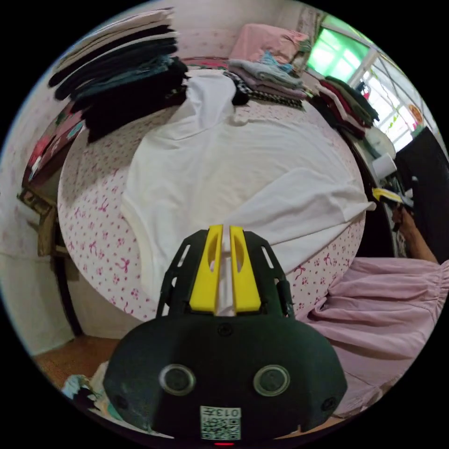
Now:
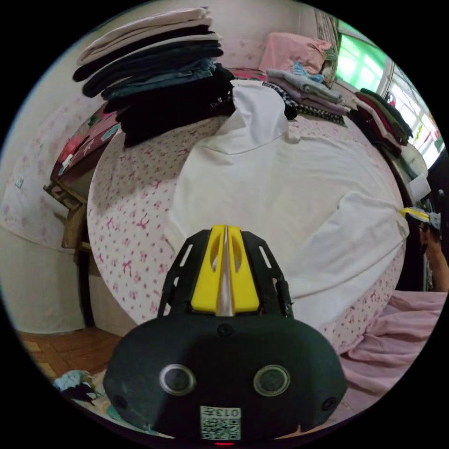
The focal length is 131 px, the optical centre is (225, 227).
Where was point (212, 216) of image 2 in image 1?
[158, 193]
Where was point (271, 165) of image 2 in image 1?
[213, 146]
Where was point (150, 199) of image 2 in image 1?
[109, 185]
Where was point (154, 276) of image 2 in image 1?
[114, 250]
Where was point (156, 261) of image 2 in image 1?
[115, 236]
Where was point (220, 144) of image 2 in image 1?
[169, 131]
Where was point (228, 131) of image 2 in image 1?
[179, 119]
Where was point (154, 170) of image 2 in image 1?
[112, 160]
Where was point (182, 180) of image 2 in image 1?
[133, 166]
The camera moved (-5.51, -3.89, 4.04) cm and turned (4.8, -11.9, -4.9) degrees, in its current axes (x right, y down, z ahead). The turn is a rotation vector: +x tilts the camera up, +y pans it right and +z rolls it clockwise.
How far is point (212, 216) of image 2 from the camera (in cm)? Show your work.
In image 1: (158, 193)
Lens distortion: too large to triangulate
Depth ≈ 23.1 cm
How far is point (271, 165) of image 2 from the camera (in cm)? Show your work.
In image 1: (213, 146)
Lens distortion: too large to triangulate
Depth ≈ 27.1 cm
